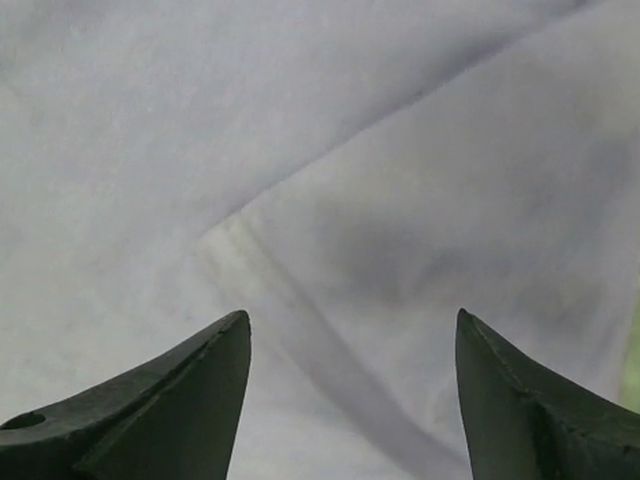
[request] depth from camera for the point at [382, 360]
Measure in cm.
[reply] 21
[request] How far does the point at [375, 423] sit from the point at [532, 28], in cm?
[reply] 16
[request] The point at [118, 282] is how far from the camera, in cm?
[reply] 20
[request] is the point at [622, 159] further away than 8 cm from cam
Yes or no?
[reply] yes
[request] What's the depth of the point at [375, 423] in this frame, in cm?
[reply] 22
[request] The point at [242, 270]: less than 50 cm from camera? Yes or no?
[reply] yes
